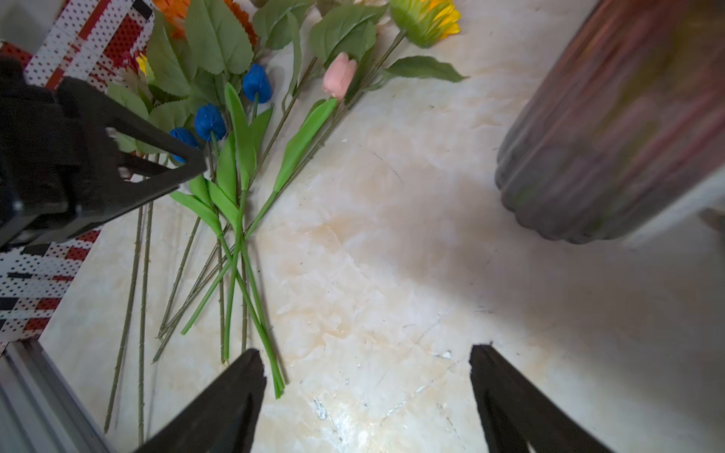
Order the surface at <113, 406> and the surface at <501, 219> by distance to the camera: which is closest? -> the surface at <501, 219>
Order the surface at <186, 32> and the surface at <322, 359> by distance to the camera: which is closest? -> the surface at <322, 359>
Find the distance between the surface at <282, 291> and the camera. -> 10.4 inches
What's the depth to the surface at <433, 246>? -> 9.0 inches
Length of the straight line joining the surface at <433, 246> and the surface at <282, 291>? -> 6.2 inches
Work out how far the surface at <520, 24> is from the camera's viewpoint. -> 10.3 inches
